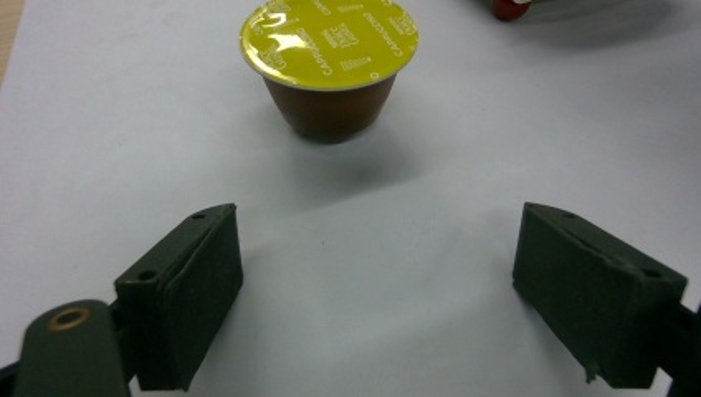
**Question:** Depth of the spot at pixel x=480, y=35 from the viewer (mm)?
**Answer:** Around 172 mm

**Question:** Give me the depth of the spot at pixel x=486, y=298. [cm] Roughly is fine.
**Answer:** Around 10 cm

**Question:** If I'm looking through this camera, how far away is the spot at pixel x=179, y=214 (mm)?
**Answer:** Around 115 mm

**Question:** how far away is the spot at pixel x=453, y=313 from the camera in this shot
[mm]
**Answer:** Around 99 mm

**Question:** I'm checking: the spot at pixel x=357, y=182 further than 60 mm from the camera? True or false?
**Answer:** True

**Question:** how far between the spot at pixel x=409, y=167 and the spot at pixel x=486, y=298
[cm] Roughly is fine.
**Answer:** Around 5 cm

